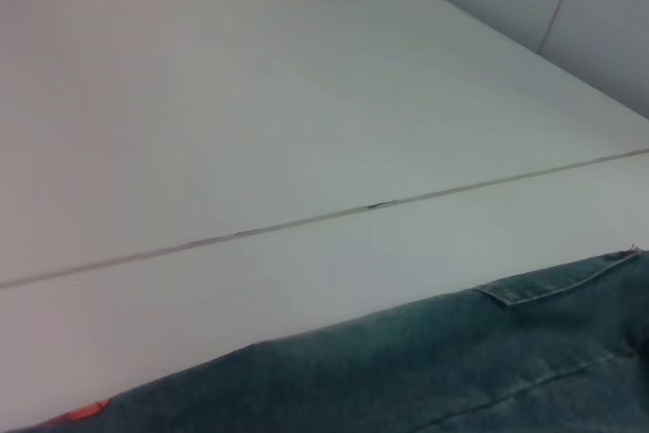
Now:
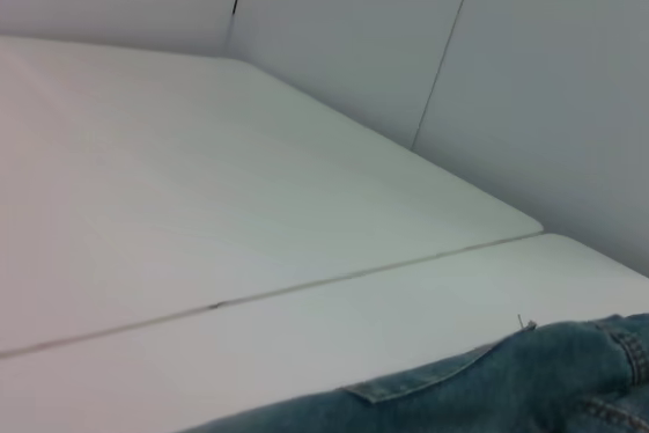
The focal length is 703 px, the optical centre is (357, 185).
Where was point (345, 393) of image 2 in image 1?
[483, 294]
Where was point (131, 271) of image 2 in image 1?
[291, 173]
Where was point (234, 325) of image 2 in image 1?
[382, 227]
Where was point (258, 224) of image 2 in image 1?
[395, 131]
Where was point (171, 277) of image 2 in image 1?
[325, 180]
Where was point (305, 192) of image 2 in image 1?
[437, 99]
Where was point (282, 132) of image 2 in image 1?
[411, 35]
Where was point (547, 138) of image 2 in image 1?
out of view
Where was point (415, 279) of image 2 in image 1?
[544, 190]
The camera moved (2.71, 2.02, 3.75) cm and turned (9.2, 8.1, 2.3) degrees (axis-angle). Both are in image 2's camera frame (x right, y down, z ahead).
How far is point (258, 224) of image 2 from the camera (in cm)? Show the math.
Match in image 1: (395, 131)
Lens distortion: small
Corrected for the turn = (395, 131) rotated by (-9.2, -8.1, -2.3) degrees = (295, 245)
Shift in x = 295 − 258 = 37 px
Pixels from centre = 295 − 357 = -62 px
Depth = (focal length × move right − pixels from centre × move ahead) / shift = (703 × 2.71 − (-62) × 3.75) / 37 = (1905.13 − (-232.5)) / 37 = 2137.63 / 37 = 57.8 cm
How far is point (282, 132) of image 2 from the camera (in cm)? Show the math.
Match in image 1: (411, 35)
Lens distortion: small
Corrected for the turn = (411, 35) rotated by (-9.2, -8.1, -2.3) degrees = (307, 150)
Shift in x = 307 − 282 = 25 px
Pixels from centre = 307 − 357 = -50 px
Depth = (focal length × move right − pixels from centre × move ahead) / shift = (703 × 2.71 − (-50) × 3.75) / 25 = (1905.13 − (-187.5)) / 25 = 2092.63 / 25 = 83.7 cm
